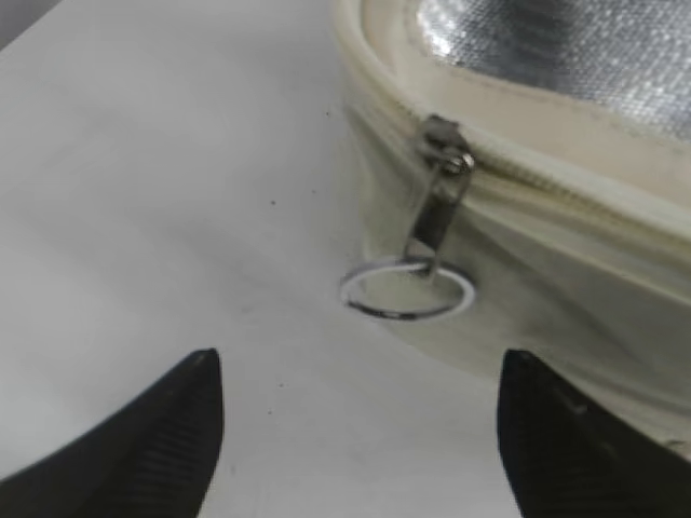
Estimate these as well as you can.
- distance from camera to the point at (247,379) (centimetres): 20.0
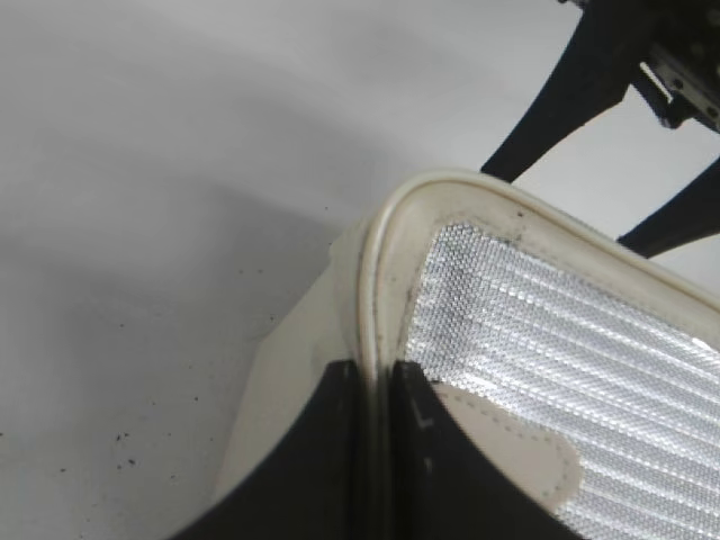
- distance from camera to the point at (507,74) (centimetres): 36.7
